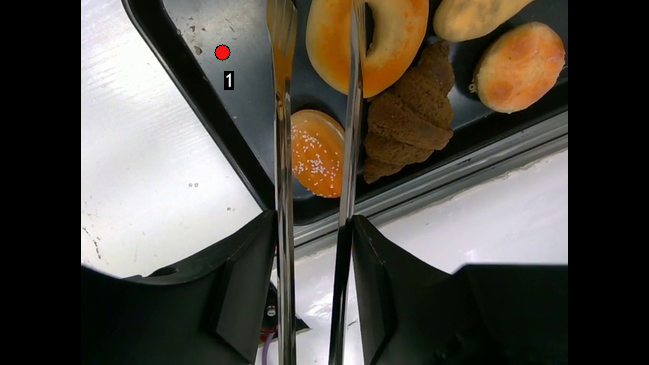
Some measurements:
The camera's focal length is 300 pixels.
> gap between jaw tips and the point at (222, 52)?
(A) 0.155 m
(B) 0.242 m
(A)
